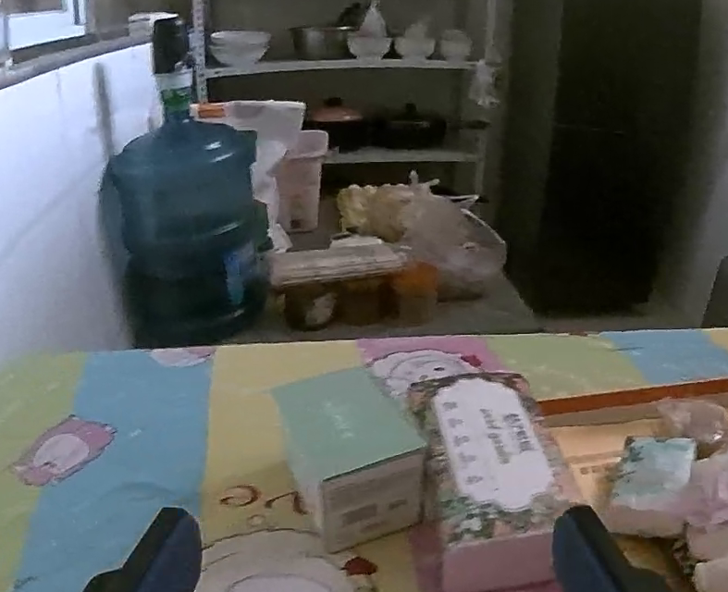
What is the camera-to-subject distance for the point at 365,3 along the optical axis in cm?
194.0

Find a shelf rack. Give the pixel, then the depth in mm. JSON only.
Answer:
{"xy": [349, 23], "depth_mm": 1893}

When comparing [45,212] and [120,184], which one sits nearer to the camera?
[45,212]

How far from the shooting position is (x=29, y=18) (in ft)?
2.429

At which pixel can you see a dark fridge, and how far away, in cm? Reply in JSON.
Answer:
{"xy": [603, 116], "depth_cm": 177.5}

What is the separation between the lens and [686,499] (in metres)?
0.284

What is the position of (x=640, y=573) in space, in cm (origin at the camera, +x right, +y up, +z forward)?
(4.9, -4.7, 8.2)

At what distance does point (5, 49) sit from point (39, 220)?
232 mm

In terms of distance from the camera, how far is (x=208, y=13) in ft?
6.295

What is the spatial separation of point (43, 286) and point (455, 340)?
20.61 inches

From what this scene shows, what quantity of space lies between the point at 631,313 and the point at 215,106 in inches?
68.71

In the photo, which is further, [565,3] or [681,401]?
[565,3]

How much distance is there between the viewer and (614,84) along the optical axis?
5.642 ft

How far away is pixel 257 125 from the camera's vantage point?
1272 millimetres

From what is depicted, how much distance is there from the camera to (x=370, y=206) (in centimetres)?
135.2

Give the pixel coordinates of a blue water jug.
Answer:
(187, 231)

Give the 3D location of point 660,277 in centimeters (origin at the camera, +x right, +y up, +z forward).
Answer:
(127.8, 10.6, 223.2)

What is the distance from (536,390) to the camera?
453mm

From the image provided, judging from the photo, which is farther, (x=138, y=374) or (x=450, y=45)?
(x=450, y=45)

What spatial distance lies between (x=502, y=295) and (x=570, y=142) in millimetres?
923
